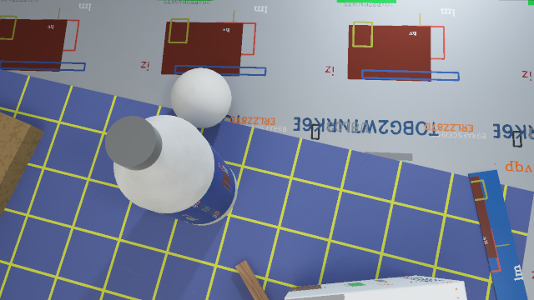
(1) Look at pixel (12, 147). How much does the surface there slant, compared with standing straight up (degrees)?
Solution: 89
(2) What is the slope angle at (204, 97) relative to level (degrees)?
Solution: 24
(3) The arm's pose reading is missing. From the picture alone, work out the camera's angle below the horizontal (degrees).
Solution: 77
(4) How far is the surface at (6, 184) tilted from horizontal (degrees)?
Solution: 90
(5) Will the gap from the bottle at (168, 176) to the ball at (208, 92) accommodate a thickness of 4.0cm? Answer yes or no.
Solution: No.
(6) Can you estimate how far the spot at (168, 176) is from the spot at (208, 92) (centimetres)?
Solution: 15.2
